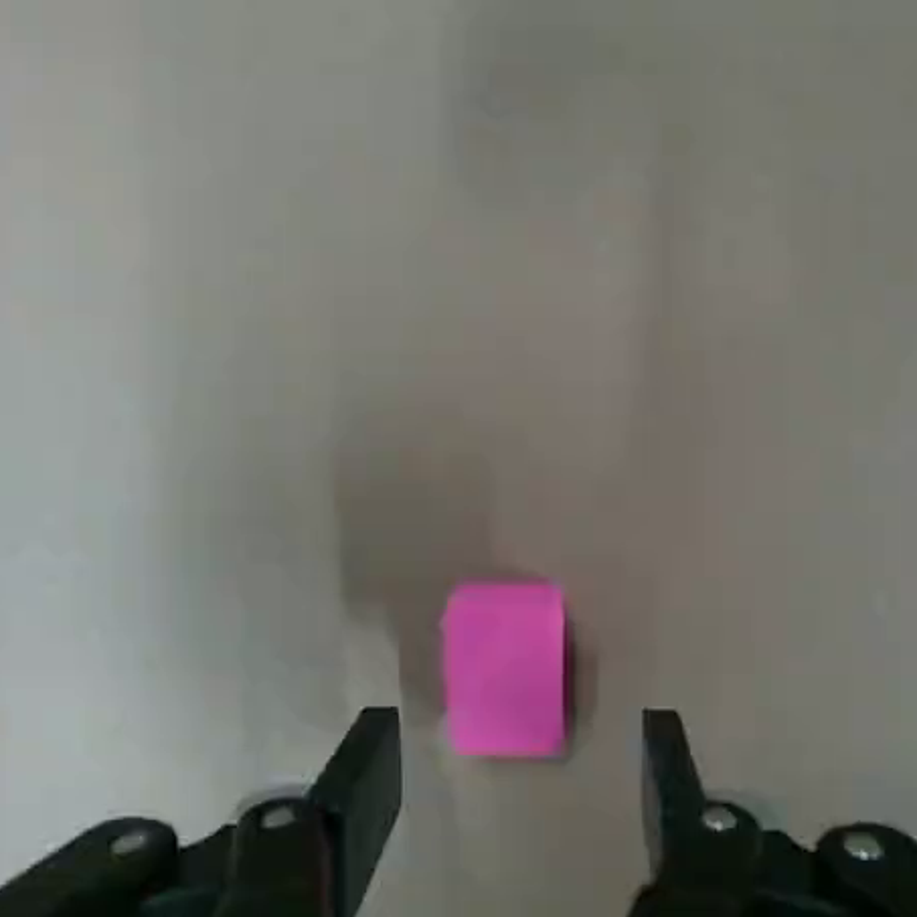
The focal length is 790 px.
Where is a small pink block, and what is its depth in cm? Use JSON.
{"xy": [505, 630], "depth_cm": 15.5}
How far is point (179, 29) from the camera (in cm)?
14.5
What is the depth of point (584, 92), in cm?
14.7
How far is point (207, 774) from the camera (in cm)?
17.5
